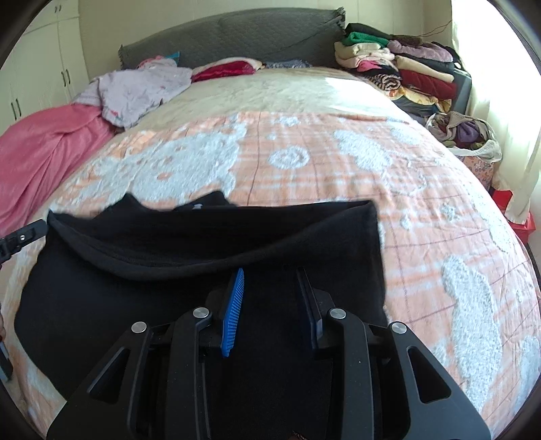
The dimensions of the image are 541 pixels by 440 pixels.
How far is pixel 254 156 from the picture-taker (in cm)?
31.1

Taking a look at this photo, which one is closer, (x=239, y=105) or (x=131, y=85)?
(x=239, y=105)

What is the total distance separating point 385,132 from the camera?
0.368 meters

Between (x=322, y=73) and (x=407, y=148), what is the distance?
3.242ft

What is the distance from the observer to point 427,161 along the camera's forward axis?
290 millimetres

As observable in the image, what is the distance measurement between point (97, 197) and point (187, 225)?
26.8 centimetres

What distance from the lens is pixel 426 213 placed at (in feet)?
0.677

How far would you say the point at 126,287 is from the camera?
0.478 ft

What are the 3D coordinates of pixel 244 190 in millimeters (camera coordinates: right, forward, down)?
(-30, 255, -39)

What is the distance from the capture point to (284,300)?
0.132 m

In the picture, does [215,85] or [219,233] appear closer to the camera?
[219,233]

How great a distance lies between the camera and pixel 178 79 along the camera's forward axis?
1.026 m

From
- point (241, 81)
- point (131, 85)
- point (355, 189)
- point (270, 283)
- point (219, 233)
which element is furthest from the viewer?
point (241, 81)

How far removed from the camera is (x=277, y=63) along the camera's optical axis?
1.276 meters

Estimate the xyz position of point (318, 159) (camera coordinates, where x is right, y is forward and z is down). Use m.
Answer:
(0.074, 0.295, -0.094)

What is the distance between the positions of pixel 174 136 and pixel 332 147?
33.3 centimetres

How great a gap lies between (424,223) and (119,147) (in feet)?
2.036
